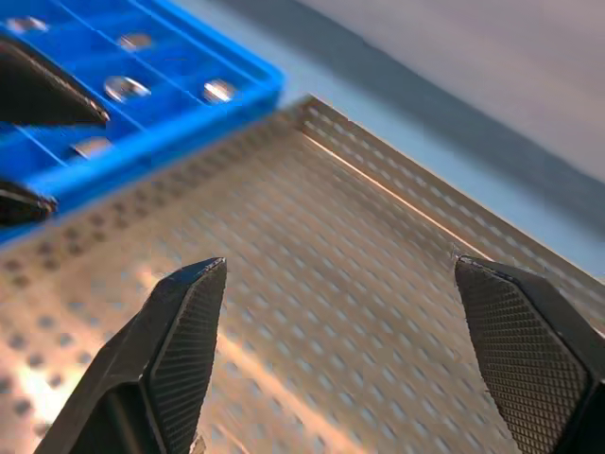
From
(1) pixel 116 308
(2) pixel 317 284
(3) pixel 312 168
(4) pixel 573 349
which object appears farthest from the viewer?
(3) pixel 312 168

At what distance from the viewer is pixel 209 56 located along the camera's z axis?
391mm

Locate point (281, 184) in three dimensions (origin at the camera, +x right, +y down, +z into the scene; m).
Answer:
(-0.016, -0.035, 0.339)

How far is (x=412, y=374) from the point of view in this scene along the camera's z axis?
254 millimetres

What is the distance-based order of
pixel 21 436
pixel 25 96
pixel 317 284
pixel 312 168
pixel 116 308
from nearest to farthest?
pixel 25 96
pixel 21 436
pixel 116 308
pixel 317 284
pixel 312 168

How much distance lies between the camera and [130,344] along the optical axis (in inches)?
2.52

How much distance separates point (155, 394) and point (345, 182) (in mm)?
323

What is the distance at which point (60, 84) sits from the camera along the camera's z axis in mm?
121

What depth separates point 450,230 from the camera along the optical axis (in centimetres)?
36.5

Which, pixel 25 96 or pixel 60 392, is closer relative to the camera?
pixel 25 96

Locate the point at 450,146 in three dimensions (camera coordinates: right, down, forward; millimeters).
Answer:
(191, -98, 469)

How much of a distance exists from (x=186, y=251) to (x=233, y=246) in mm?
34

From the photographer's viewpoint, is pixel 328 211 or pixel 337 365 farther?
pixel 328 211

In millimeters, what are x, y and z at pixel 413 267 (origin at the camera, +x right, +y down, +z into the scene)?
(99, 37, 322)

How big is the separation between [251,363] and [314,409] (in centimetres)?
4.5

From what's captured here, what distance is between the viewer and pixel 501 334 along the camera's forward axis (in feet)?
0.263

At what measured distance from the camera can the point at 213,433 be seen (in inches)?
7.62

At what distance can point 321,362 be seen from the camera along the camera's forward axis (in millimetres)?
240

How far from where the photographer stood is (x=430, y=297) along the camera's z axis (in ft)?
1.004

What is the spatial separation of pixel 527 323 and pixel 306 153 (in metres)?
0.322

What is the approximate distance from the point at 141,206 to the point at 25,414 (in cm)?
13.9

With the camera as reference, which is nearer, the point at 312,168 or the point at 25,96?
the point at 25,96

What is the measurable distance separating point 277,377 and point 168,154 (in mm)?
190
